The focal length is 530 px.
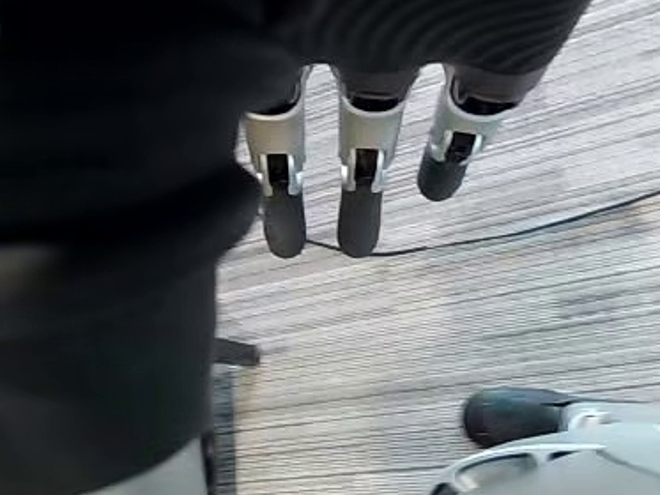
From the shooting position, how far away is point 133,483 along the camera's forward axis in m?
0.057

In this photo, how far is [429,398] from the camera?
22.39 inches

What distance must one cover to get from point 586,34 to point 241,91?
25.92 inches

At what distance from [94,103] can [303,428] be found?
61.0cm

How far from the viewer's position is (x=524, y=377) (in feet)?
1.765

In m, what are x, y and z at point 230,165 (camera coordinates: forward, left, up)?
(0.060, 0.011, 0.009)

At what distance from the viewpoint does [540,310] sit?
1.800ft

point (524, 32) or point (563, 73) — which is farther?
point (563, 73)

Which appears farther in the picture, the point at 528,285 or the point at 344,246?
the point at 528,285

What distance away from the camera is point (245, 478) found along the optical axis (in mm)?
625

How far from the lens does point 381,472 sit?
568 mm

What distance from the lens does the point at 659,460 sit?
0.127 m

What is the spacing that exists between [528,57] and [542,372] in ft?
1.619

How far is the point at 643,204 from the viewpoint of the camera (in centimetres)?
53.7

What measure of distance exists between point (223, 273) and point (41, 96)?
67.6 cm

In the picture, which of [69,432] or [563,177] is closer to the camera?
[69,432]

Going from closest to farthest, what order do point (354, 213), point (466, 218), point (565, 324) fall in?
point (354, 213), point (565, 324), point (466, 218)

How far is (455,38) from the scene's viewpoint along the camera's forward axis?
0.092m

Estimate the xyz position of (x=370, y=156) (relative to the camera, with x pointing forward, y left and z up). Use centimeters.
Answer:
(15.8, -1.2, 2.7)

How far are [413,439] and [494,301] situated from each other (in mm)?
171

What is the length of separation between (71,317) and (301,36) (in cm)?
4.7

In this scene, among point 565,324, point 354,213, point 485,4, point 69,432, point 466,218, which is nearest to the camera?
point 69,432

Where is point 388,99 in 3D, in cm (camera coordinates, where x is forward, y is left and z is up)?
(13.4, -1.4, 3.7)
